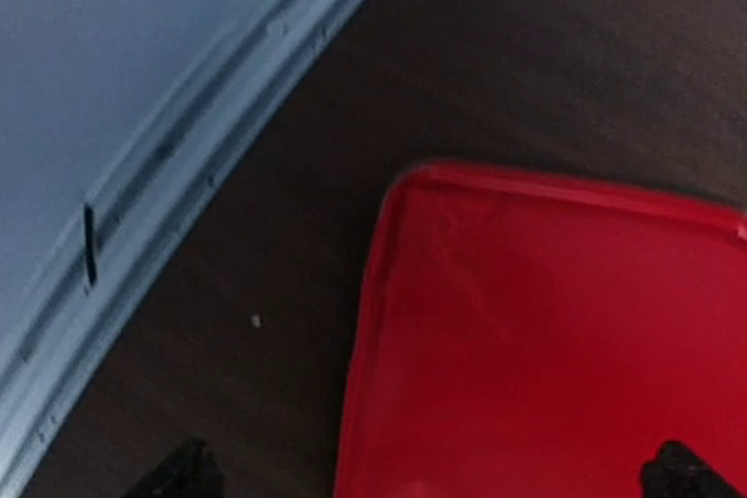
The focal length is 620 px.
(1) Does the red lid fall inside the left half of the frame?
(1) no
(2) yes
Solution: (1) no
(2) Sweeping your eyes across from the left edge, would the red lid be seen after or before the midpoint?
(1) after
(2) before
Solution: (1) after
